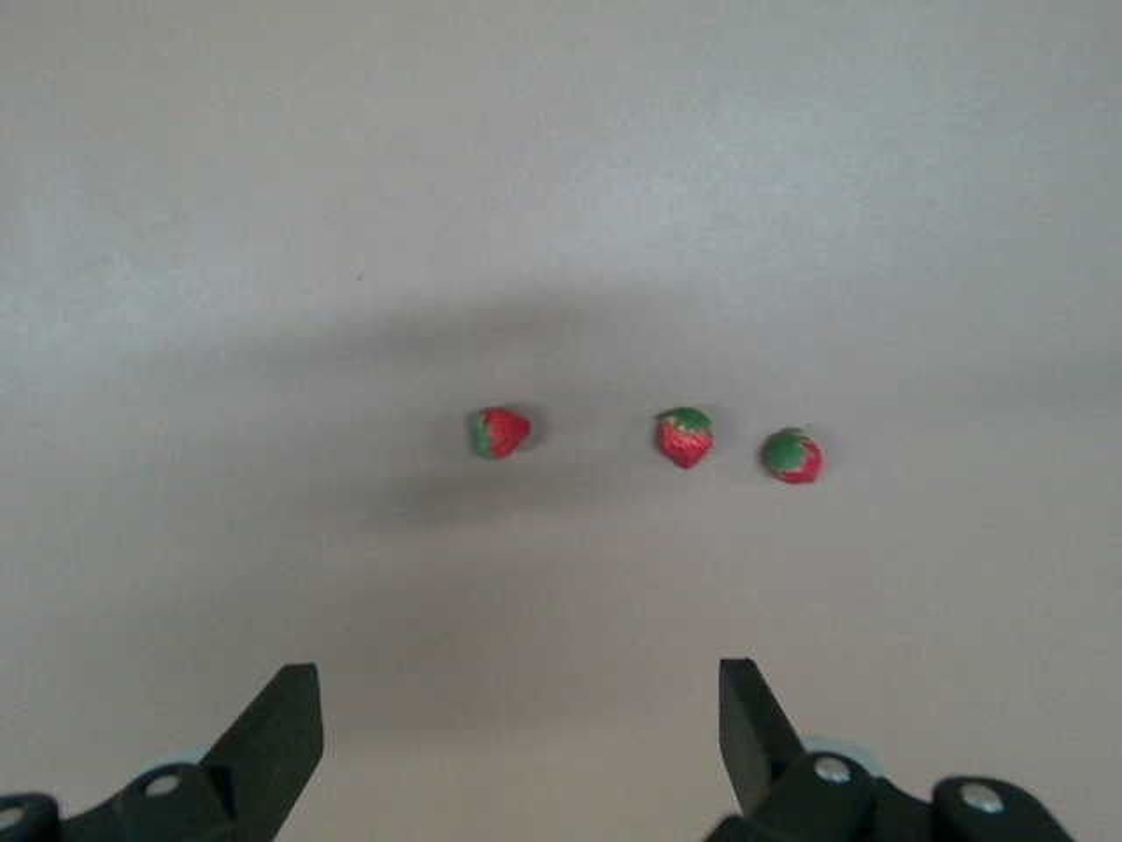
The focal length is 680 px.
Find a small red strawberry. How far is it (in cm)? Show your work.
Position in the image: (684, 428)
Edges: (686, 407), (686, 467)
Size in pixels = 467 - 407 = 60 px
Real size ≈ 3.6 cm
Depth = focal length * real size / size in pixels = 680 * 3.6 / 60 = 40.8 cm
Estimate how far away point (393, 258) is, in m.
0.412
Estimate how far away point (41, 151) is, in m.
0.410
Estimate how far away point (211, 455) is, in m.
0.450
